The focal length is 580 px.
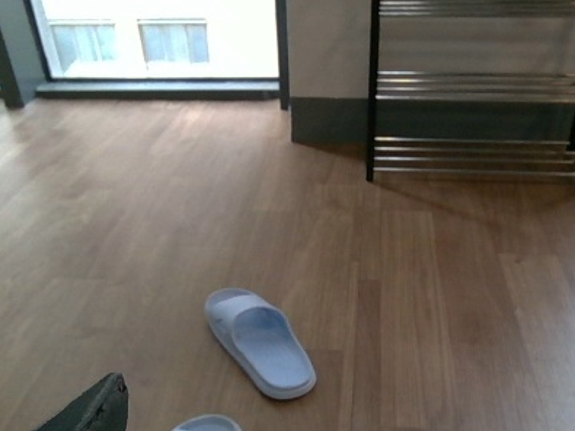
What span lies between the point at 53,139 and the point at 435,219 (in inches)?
43.39

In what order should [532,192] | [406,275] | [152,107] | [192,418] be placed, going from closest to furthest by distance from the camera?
[192,418]
[406,275]
[532,192]
[152,107]

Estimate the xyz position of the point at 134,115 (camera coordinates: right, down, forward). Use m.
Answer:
(-0.467, -0.303, 1.840)

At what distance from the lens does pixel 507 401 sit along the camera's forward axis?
732mm

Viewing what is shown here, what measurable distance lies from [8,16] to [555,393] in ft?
6.156

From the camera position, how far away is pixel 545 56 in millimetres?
1343

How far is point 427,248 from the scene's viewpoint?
1.075 meters

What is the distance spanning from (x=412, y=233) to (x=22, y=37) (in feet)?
4.870

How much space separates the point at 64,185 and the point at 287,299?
713mm

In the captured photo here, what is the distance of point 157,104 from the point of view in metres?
1.936

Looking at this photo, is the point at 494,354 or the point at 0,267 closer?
the point at 494,354

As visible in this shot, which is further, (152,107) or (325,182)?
(152,107)

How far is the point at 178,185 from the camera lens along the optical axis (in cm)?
136.9

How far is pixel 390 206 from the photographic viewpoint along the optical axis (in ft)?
4.079

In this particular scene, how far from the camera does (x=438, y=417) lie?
718 mm

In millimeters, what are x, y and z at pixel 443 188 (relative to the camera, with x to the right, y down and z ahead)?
(355, -61, 1310)

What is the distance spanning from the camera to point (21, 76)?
1.949 m

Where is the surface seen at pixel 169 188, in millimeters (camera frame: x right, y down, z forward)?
(-268, -60, 1355)

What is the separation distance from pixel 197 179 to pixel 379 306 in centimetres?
63.2

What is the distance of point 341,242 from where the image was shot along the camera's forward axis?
1.109 meters

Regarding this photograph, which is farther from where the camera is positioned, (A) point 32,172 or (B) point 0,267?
(A) point 32,172

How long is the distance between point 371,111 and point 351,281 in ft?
1.613

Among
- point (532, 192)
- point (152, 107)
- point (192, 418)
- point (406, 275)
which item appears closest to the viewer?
point (192, 418)
